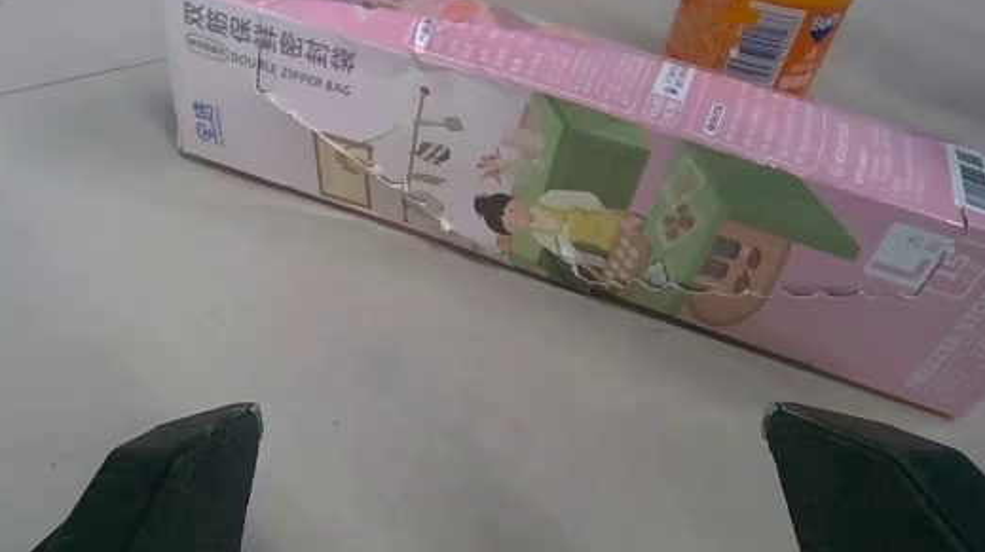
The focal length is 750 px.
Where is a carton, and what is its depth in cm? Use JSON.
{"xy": [862, 249], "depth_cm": 18.4}
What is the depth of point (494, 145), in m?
0.199
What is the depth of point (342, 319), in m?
0.211
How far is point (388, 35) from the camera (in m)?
0.196
